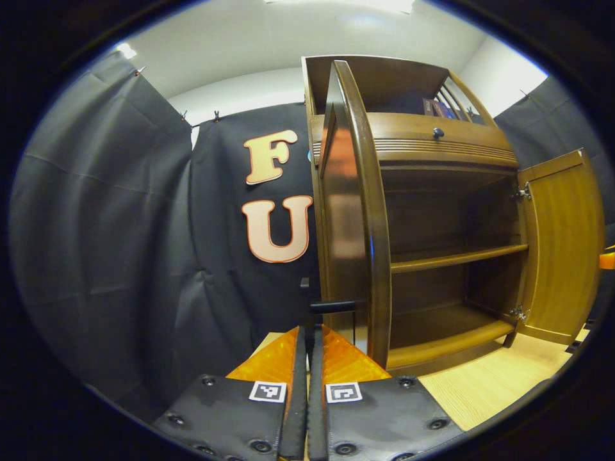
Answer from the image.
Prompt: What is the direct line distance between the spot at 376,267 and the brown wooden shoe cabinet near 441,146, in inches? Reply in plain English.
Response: A straight line from the spot at 376,267 to the brown wooden shoe cabinet near 441,146 would be 12.2 inches long.

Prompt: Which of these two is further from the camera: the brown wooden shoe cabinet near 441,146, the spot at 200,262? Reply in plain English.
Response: When the brown wooden shoe cabinet near 441,146 and the spot at 200,262 are compared by camera distance, the farther is the spot at 200,262.

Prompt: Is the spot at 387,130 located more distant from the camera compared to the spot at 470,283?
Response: no

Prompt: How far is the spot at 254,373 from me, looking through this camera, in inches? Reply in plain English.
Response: Along the camera's viewing axis, the spot at 254,373 is 2.8 inches out.

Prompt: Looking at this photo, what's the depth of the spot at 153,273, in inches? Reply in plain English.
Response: From the lens, the spot at 153,273 is about 24.8 inches away.

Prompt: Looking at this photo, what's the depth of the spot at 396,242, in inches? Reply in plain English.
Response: Relative to the camera, the spot at 396,242 sits at a depth of 22.6 inches.

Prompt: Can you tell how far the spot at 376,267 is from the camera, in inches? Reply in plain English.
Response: The picture puts the spot at 376,267 at a depth of 4.4 inches.

